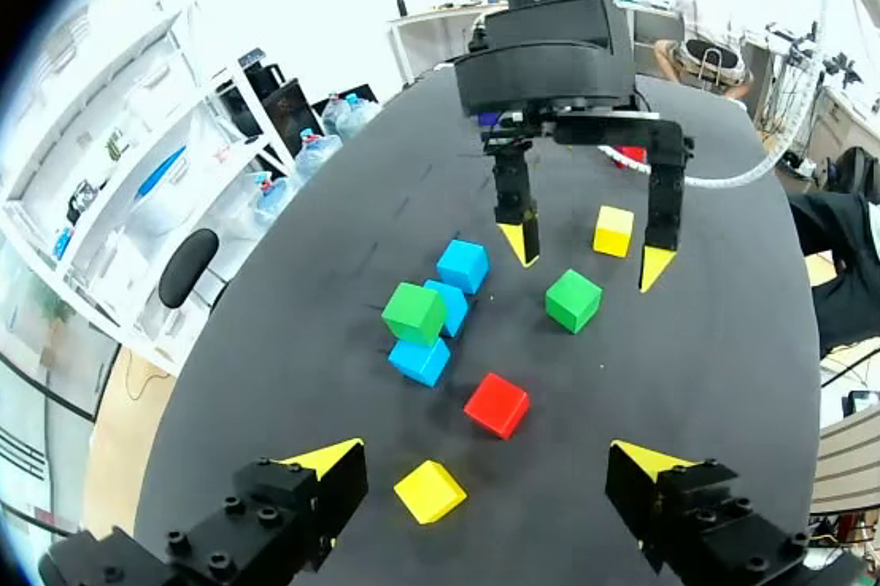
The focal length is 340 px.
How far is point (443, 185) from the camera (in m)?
0.36
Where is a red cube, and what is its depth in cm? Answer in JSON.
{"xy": [496, 404], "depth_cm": 20.5}
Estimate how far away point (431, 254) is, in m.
0.31
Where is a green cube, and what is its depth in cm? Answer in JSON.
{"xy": [574, 296], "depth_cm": 23.2}
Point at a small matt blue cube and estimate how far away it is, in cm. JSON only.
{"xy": [461, 267], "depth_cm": 26.0}
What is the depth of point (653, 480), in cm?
7.1
